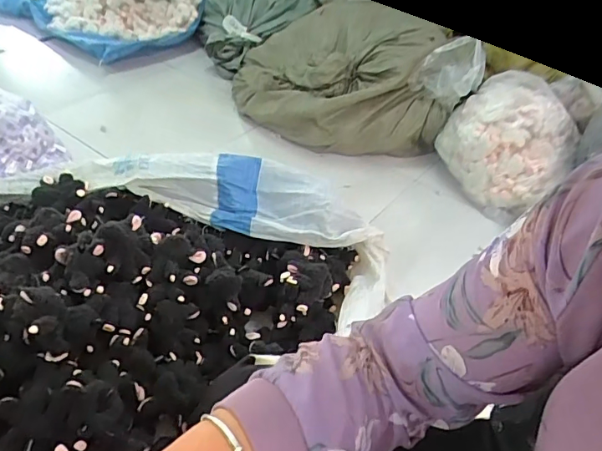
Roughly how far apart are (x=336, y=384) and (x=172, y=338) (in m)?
0.65

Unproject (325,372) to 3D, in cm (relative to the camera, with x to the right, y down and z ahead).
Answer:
(1.8, 10.9, 35.4)

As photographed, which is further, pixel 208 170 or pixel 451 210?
pixel 451 210

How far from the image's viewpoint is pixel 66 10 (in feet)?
6.21

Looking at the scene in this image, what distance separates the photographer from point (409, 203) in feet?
4.78

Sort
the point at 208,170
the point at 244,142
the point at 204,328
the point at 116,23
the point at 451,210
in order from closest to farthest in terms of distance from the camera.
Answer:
the point at 204,328
the point at 208,170
the point at 451,210
the point at 244,142
the point at 116,23

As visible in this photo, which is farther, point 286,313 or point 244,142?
point 244,142

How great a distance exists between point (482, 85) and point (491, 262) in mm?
1242

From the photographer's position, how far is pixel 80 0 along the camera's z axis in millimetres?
1868

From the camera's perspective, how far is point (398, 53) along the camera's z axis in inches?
57.59

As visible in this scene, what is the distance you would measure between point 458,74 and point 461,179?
1.102ft

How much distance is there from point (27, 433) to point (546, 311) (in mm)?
787

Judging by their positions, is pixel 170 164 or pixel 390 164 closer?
pixel 170 164

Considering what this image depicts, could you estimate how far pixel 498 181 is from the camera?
1336 millimetres

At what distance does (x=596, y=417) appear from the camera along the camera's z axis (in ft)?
0.83

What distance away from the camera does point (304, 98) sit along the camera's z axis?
4.924ft

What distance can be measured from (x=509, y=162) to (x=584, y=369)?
3.811 ft

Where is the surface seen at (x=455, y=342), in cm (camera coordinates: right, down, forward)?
(10.6, 8.1, 33.0)

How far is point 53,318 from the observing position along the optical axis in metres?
0.81

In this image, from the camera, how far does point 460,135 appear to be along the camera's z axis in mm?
1376

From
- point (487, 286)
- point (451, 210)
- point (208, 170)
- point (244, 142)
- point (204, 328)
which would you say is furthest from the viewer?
point (244, 142)

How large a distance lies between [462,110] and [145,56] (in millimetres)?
1145

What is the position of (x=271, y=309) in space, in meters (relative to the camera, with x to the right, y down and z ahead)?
(-0.068, 0.193, 1.102)
